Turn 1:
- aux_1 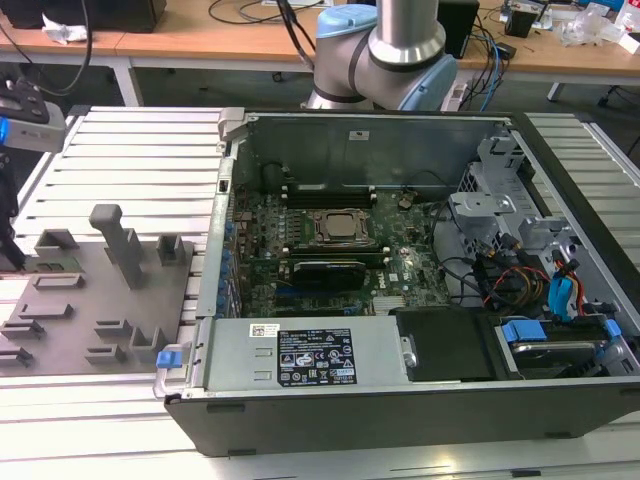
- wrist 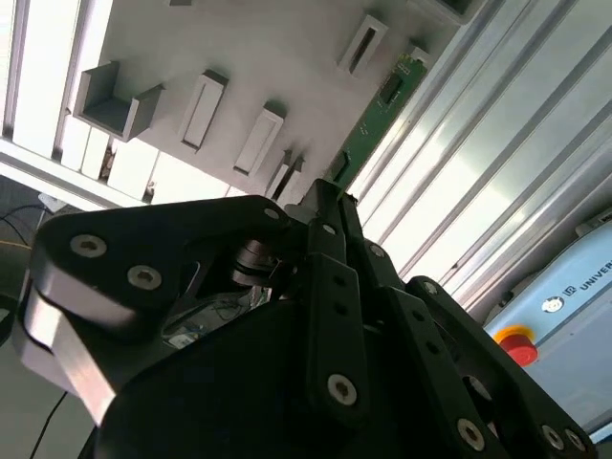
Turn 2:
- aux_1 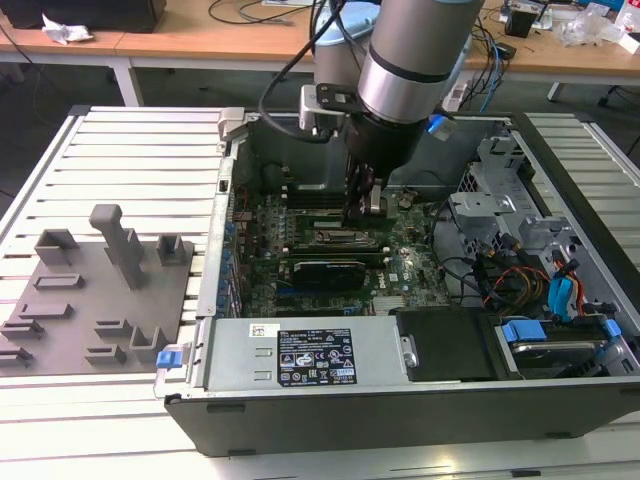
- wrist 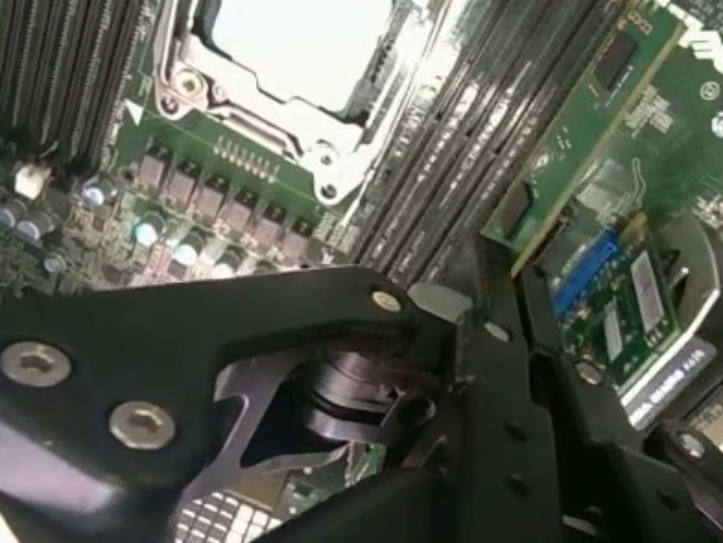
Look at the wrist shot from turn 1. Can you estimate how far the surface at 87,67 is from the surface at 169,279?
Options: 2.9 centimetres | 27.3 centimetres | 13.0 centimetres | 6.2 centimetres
27.3 centimetres

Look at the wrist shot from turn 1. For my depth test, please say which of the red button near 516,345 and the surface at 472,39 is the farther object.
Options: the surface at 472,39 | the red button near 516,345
the red button near 516,345

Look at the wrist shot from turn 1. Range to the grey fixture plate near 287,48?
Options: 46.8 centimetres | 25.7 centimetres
25.7 centimetres

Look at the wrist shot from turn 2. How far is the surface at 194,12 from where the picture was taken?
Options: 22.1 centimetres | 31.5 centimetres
22.1 centimetres

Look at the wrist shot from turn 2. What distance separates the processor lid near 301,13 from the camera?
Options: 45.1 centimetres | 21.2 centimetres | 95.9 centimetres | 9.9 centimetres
21.2 centimetres

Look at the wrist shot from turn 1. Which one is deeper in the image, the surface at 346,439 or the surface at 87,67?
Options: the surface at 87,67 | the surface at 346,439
the surface at 87,67

